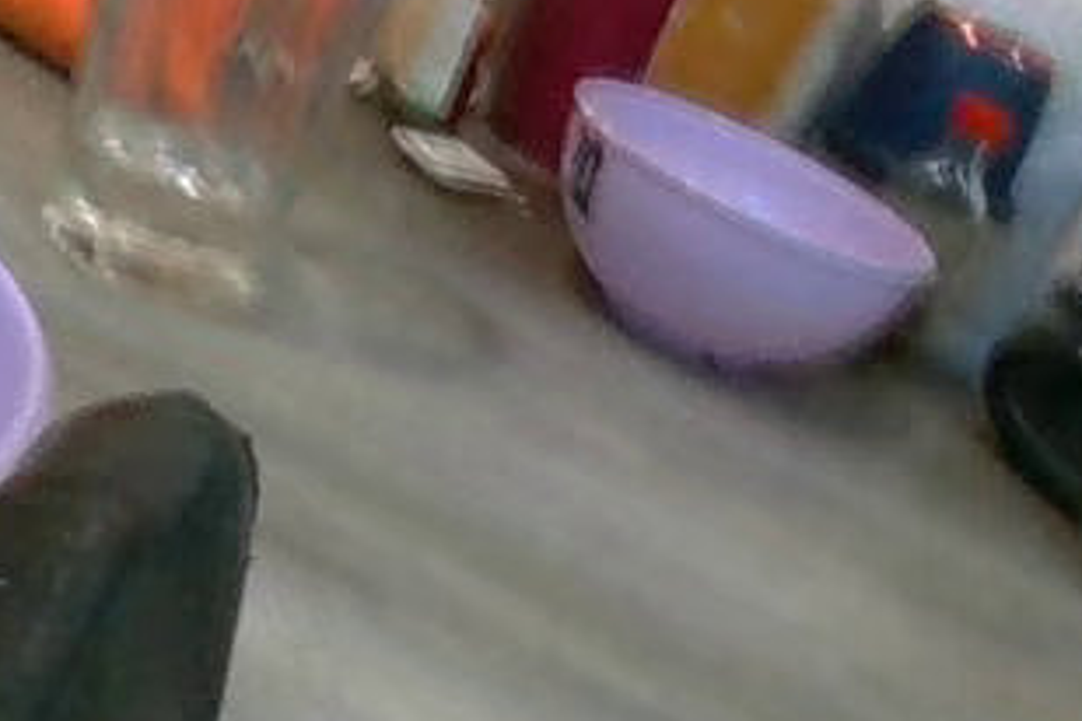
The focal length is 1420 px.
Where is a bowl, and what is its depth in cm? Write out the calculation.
Position in the image: (733, 246)
Edge pixels: (561, 175), (896, 318)
Apparent size = sqrt((896 - 561)^2 + (318 - 175)^2) = 364 px
Actual size: about 12.5 cm
Depth = focal length * actual size / apparent size = 1420 * 12.5 / 364 = 48.8 cm
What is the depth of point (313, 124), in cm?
35.9
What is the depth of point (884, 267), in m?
0.459
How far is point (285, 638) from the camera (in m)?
0.258
